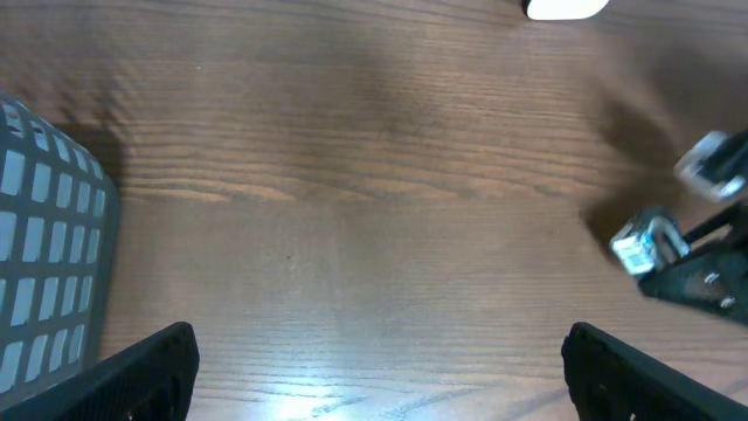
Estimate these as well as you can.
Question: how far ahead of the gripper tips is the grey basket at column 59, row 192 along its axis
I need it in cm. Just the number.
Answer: 15.7

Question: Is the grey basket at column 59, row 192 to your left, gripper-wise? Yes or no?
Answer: Yes.

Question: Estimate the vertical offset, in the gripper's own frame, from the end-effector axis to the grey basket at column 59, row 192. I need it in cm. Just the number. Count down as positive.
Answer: 2.5

